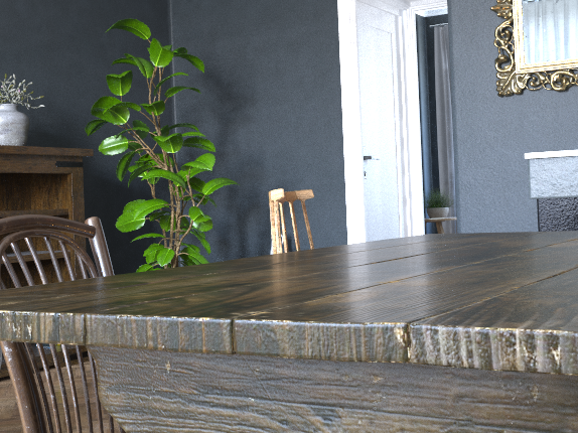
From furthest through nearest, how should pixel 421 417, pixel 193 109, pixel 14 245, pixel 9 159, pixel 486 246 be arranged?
pixel 193 109, pixel 9 159, pixel 486 246, pixel 14 245, pixel 421 417

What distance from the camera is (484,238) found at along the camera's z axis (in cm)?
199

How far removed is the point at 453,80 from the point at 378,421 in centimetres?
336

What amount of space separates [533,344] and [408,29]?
19.6 ft

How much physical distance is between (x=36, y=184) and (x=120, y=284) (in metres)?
4.14

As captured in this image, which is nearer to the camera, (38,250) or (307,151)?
(38,250)

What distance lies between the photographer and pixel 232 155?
6.09 m

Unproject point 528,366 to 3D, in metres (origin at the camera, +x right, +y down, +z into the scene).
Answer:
(0.17, 0.10, 0.62)

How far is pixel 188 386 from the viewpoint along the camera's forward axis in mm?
992

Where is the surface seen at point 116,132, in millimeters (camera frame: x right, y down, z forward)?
(-1124, -548, 5816)

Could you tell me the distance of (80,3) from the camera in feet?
18.3

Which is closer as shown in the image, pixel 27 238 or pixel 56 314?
pixel 56 314

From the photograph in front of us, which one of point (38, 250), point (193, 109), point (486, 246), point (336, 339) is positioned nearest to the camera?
point (336, 339)

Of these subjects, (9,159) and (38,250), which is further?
(38,250)

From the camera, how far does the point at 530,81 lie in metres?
3.88

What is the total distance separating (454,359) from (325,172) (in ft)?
16.7

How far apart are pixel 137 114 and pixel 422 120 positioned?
4968mm

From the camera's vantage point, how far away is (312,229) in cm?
578

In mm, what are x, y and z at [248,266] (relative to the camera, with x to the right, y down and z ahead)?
(-63, 77, 1388)

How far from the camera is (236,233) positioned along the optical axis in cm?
609

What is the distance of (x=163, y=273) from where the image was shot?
131 centimetres

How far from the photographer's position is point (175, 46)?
6313mm

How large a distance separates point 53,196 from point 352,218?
1.81 m
